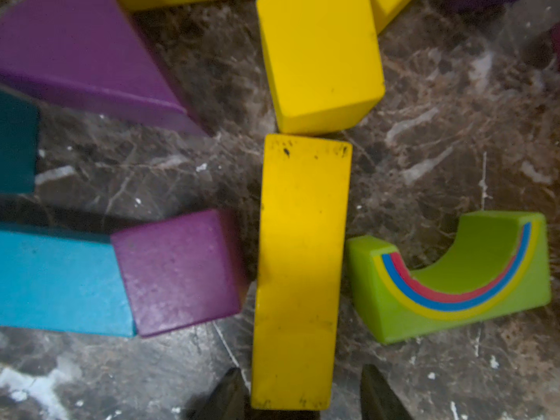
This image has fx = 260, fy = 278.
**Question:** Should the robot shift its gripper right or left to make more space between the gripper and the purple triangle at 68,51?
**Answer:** right

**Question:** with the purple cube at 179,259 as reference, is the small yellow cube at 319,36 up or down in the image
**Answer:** up

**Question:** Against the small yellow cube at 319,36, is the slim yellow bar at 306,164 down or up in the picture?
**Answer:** down

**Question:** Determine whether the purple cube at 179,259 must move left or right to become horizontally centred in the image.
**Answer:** right

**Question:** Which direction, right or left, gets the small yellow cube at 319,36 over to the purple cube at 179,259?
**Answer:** left

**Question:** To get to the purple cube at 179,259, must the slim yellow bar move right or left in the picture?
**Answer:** left

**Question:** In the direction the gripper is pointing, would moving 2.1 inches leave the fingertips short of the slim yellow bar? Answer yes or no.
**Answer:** no

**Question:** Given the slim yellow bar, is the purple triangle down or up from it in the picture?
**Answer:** up

